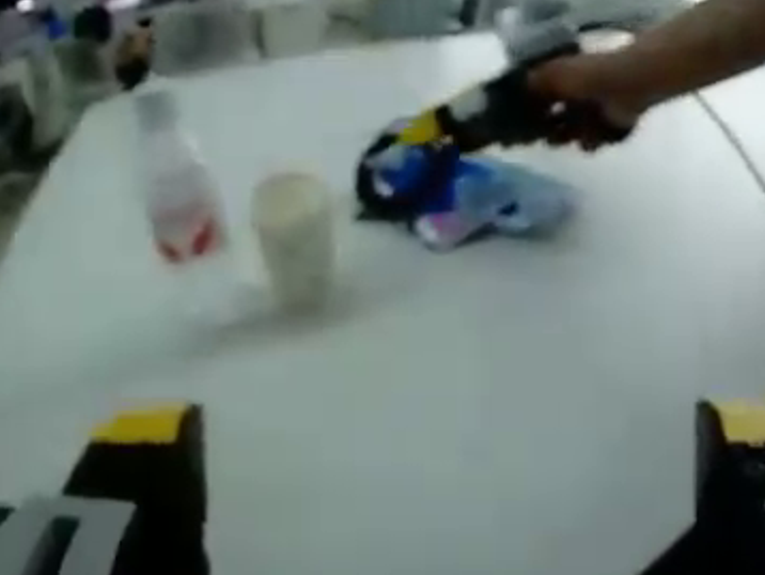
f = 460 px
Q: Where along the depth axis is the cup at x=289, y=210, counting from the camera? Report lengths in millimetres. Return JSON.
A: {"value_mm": 291}
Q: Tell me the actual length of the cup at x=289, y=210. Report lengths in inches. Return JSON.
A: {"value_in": 4.0}
